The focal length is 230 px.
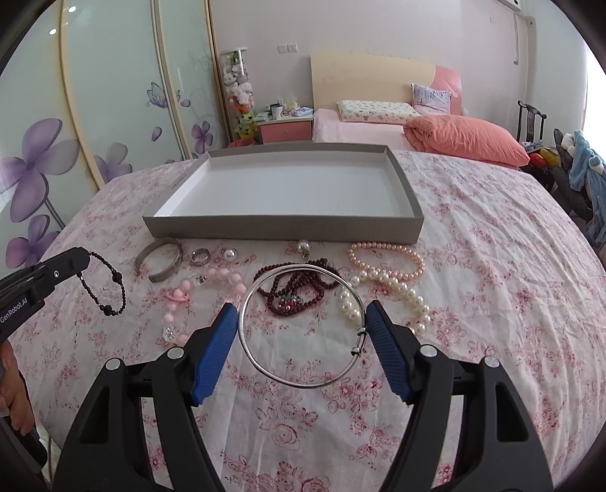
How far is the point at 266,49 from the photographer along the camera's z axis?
5.131 feet

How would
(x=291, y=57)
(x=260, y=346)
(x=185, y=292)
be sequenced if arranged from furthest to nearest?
(x=291, y=57) > (x=185, y=292) > (x=260, y=346)

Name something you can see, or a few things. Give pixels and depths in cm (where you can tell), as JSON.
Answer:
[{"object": "silver cuff", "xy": [161, 259], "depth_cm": 23.8}, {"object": "empty grey tray", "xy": [288, 227], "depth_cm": 22.8}, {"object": "pink floral cloth", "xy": [492, 303], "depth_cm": 16.0}, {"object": "ring", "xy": [200, 256]}, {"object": "pearl earring", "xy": [304, 247], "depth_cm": 22.4}, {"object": "wardrobe", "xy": [114, 114]}]

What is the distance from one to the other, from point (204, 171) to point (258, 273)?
0.904ft

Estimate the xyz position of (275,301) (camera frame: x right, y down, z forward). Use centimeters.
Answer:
(-2.2, 4.7, 19.1)

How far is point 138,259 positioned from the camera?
233mm

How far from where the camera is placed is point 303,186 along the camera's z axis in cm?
32.1

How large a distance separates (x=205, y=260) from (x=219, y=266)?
0.062 ft

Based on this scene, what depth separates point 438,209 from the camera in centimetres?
26.8

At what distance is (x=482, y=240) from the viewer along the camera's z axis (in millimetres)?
220

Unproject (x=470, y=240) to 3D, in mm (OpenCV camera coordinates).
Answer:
(192, -6, 217)

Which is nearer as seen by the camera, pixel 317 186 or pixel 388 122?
pixel 317 186

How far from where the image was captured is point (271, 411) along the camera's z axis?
12.6 cm

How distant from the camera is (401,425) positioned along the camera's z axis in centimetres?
10.8

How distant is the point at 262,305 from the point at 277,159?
0.927ft

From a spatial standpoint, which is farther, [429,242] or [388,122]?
[388,122]

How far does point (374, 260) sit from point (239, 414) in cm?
17.6

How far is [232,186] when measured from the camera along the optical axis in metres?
0.341
